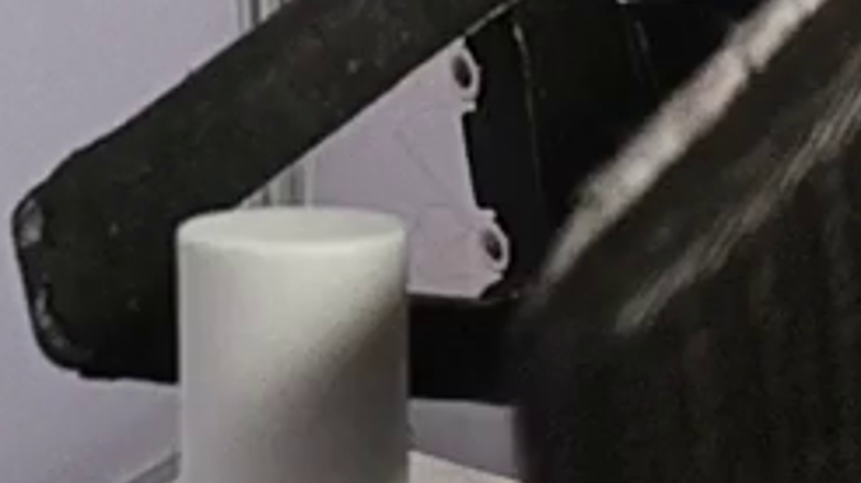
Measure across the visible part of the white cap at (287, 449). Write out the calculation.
Physical size ~ 1.5 cm
Edge pixels: (183, 449), (407, 449)
Size in pixels = 407 - 183 = 224 px
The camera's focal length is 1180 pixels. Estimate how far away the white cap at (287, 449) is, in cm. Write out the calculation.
Distance = focal length * physical size / size in pixels = 1180 * 1.5 / 224 = 7.9 cm
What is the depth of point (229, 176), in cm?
10.3
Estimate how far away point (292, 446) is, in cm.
7.6
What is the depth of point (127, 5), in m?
0.78
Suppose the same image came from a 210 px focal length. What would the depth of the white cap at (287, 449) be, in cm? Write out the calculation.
Distance = focal length * physical size / size in pixels = 210 * 1.5 / 224 = 1.4 cm
